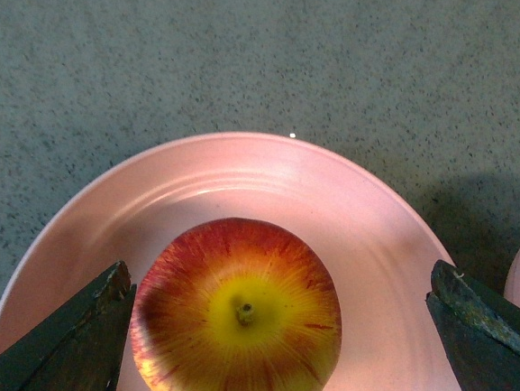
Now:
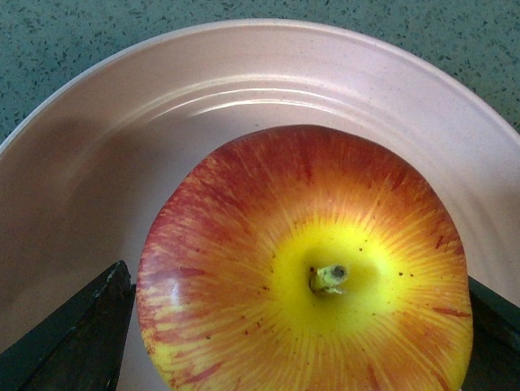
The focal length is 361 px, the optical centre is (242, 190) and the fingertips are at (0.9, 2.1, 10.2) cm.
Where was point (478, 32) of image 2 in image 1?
[384, 117]
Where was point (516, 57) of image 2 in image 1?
[414, 133]
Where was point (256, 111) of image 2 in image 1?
[216, 196]
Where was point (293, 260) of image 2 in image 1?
[223, 303]
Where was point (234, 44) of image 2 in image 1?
[195, 152]
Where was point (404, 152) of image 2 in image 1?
[330, 215]
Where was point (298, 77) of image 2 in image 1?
[245, 169]
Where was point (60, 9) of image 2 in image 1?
[69, 131]
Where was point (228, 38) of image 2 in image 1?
[191, 149]
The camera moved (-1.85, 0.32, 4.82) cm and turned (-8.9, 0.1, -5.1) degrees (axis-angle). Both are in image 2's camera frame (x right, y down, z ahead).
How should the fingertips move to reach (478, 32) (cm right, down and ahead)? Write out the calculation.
In image 1: (384, 117)
Lens distortion: small
Without the rotation = (384, 117) rotated by (8.9, -0.1, 5.1) degrees = (398, 70)
Shift in x = 398 - 478 = -80 px
Pixels from centre = 398 - 242 = 156 px
Depth = (focal length * move right - pixels from centre * move ahead) / shift = (361 * (-1.85) - 156 * 4.82) / (-80) = (-667.85 - 751.92) / (-80) = -1419.77 / (-80) = 17.7 cm
Right of the camera: about 11.7 cm
Down from the camera: about -7.9 cm
Offset = (right, down, depth) - fingertips = (11.7, -7.9, 17.7) - (0.9, 2.1, 10.2) = (10.8, -10.0, 7.5) cm
Is that point where the fingertips would close? no
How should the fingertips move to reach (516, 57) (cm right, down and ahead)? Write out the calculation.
In image 1: (414, 133)
Lens distortion: small
Without the rotation = (414, 133) rotated by (8.9, -0.1, 5.1) degrees = (426, 90)
Shift in x = 426 - 516 = -90 px
Pixels from centre = 426 - 242 = 184 px
Depth = (focal length * move right - pixels from centre * move ahead) / shift = (361 * (-1.85) - 184 * 4.82) / (-90) = (-667.85 - 886.88) / (-90) = -1554.73 / (-90) = 17.3 cm
Right of the camera: about 13.3 cm
Down from the camera: about -6.4 cm
Offset = (right, down, depth) - fingertips = (13.3, -6.4, 17.3) - (0.9, 2.1, 10.2) = (12.4, -8.5, 7.1) cm
Is that point where the fingertips would close? no
